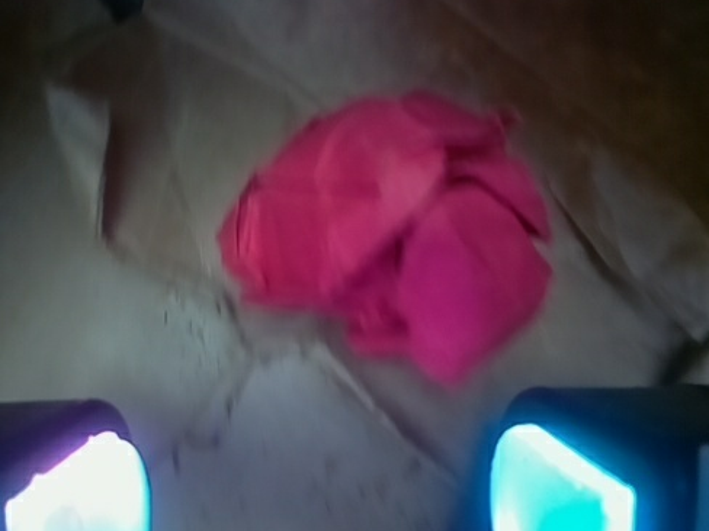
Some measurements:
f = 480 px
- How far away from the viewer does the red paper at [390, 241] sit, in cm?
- 6.7 centimeters
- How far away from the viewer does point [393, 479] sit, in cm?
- 10.3 centimeters
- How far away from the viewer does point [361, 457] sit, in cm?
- 10.3 centimeters
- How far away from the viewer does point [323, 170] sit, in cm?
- 7.1 centimeters
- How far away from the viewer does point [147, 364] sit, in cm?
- 10.0 centimeters
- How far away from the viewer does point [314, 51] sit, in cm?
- 10.5 centimeters
